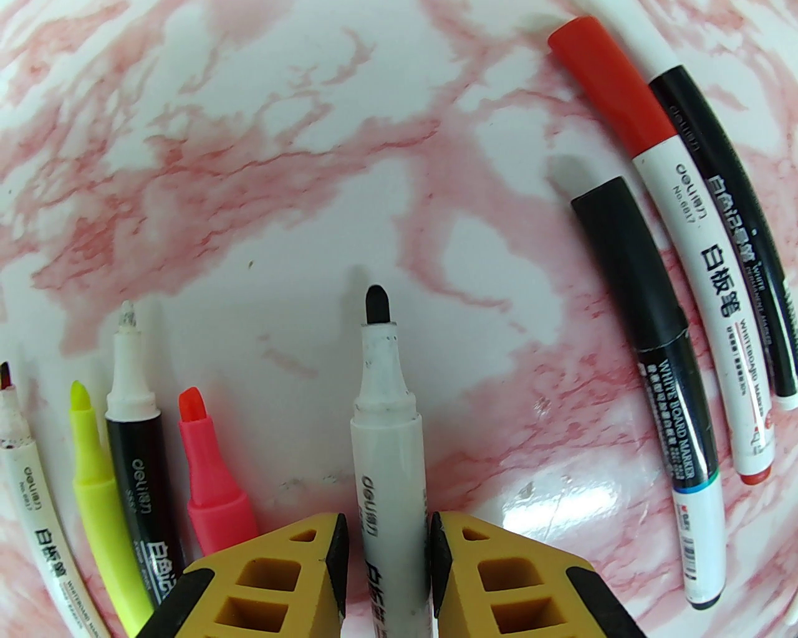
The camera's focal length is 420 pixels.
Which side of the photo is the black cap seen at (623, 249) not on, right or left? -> Left
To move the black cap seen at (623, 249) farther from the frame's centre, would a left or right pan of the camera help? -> Left
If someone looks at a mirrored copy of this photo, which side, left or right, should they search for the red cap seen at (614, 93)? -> Left
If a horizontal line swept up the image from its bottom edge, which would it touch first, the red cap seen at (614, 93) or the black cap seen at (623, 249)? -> The black cap
